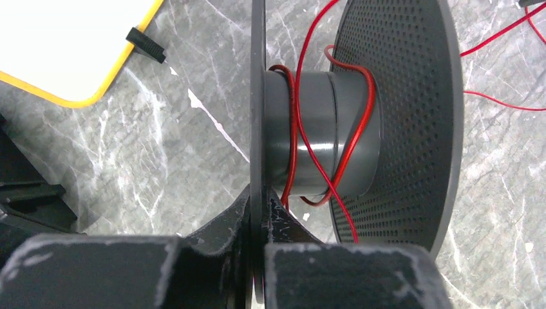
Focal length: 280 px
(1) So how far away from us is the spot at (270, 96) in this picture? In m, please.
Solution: about 0.150 m
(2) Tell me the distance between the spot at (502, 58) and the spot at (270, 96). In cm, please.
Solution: about 30.5 cm
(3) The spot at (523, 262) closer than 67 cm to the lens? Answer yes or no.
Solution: yes
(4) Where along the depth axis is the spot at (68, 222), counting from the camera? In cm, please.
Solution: about 25.5 cm
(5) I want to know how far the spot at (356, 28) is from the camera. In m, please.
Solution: about 0.177 m
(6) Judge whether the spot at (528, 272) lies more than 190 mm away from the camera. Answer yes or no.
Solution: yes
